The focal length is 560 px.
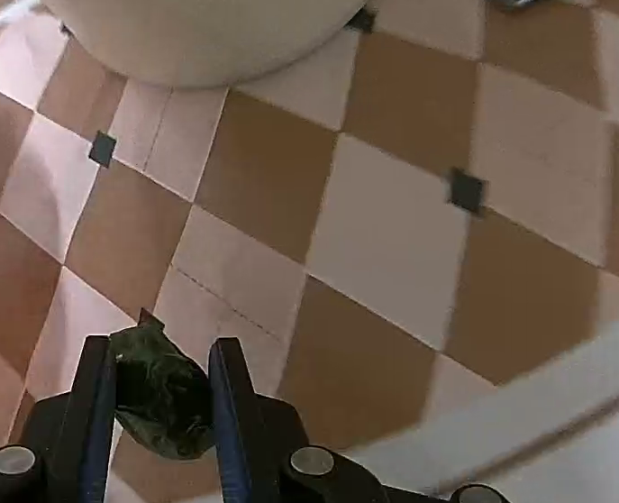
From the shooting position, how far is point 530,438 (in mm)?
149

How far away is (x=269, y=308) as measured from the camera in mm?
177

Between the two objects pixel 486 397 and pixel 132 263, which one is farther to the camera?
pixel 132 263

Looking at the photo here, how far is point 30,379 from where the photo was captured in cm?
18.6

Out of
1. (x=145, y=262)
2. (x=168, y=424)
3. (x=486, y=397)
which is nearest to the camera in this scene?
(x=168, y=424)

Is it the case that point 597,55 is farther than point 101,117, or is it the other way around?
point 101,117

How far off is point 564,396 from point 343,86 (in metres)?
0.128

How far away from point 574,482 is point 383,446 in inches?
2.41

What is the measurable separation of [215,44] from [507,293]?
12.6 centimetres

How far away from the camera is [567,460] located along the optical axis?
144 millimetres

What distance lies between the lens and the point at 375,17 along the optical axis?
0.202 metres

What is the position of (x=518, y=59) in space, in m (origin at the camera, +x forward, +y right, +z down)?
(0.183, 0.079, -0.066)

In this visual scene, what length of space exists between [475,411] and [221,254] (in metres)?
0.097

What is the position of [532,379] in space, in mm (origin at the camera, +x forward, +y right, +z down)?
(154, 68, 37)

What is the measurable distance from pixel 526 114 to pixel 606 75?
3.9cm

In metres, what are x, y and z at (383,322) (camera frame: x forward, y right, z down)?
(0.169, 0.023, 0.021)

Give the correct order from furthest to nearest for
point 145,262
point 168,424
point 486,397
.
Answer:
point 145,262 → point 486,397 → point 168,424

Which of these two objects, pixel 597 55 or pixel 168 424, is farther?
pixel 597 55

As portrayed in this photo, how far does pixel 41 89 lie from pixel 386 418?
0.201 meters

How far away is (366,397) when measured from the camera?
0.536ft

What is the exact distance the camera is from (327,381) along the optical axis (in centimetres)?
16.7

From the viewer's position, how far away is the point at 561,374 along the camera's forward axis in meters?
0.152

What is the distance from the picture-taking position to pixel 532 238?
0.166m
